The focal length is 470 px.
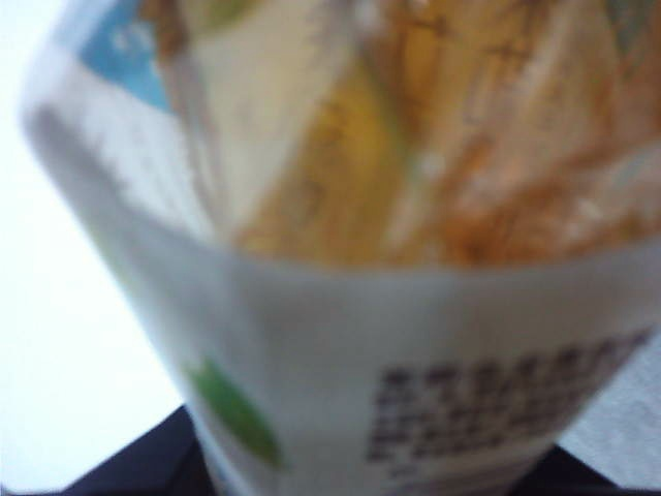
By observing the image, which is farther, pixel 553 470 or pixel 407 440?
pixel 407 440

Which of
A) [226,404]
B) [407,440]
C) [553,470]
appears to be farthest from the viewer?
[407,440]

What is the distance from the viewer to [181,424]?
0.085 m

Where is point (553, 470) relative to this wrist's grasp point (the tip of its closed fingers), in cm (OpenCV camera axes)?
(3.1, 0.4, -5.3)

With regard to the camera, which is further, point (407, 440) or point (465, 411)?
point (407, 440)

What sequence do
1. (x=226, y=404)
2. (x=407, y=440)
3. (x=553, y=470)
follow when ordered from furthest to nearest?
(x=407, y=440), (x=226, y=404), (x=553, y=470)

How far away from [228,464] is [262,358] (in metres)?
0.169

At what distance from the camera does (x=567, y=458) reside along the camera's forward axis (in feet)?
0.241

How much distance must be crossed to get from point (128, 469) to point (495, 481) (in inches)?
2.17

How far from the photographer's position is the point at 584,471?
0.069 m

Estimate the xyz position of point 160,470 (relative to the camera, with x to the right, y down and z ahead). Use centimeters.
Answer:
(-2.7, 3.4, 7.2)

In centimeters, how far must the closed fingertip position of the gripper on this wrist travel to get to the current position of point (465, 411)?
4.3

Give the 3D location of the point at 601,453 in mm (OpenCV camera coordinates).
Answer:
(183, 142, 326)

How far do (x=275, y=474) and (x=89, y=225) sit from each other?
409 millimetres

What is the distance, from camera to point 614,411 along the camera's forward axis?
0.303 meters

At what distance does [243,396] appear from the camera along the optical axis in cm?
9.7

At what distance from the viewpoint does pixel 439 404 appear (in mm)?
92

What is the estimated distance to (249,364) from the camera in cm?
26.2

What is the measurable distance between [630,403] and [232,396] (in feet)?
0.944

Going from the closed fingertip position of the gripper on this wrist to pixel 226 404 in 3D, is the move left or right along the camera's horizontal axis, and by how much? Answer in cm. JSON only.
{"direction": "left", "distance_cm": 2.3}

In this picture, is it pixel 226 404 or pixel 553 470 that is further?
pixel 226 404

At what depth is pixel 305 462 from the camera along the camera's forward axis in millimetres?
155

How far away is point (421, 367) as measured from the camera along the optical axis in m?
0.107

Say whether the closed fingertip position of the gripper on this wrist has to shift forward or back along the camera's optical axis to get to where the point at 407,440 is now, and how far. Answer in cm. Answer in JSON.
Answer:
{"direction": "forward", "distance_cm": 6.9}

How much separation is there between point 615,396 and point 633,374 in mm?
26

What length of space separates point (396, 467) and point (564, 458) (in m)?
0.091

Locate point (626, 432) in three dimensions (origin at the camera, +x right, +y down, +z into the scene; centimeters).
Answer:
(18.5, 11.8, 30.2)
